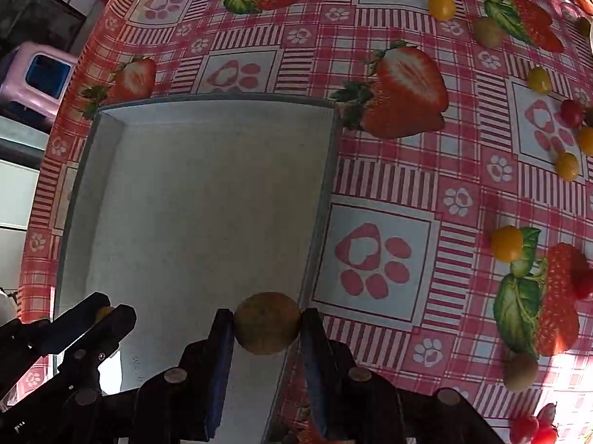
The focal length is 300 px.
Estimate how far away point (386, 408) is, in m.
0.061
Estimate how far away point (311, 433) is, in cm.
17.1
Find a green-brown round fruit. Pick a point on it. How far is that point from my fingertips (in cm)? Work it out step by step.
Where the fingertips would meet: pixel (268, 325), depth ≈ 12.9 cm
Green-brown round fruit: pixel (266, 318), depth ≈ 10.9 cm
Ahead = object depth − fingertip depth = 10.9 − 12.9 = -2.0 cm
Right of the fingertips ≈ -0.1 cm
Down from the fingertips ≈ -0.8 cm
Straight-line distance = √(ahead² + right² + down²) = √((-2.0)² + (-0.1)² + (-0.8)²) = 2.2 cm
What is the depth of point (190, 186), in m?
0.213
